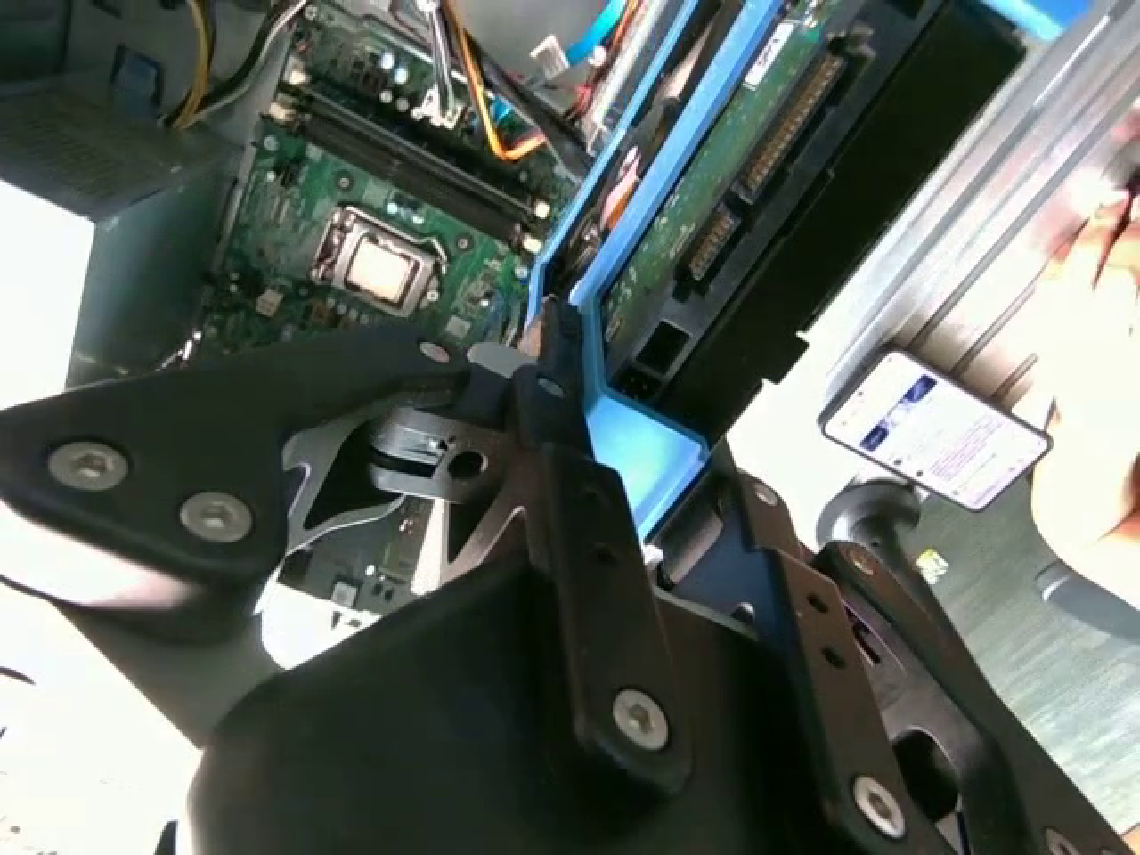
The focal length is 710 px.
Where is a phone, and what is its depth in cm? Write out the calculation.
Location: (903, 417)
Edge pixels: (908, 480), (961, 389)
Size in the image = sqrt((961 - 908)**2 + (480 - 389)**2) = 105 px
Actual size ~ 7.6 cm
Distance from the camera = focal length * actual size / size in the image = 710 * 7.6 / 105 = 51.4 cm
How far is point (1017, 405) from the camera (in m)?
0.495
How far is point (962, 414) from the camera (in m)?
0.486
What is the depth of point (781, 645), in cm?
8.5
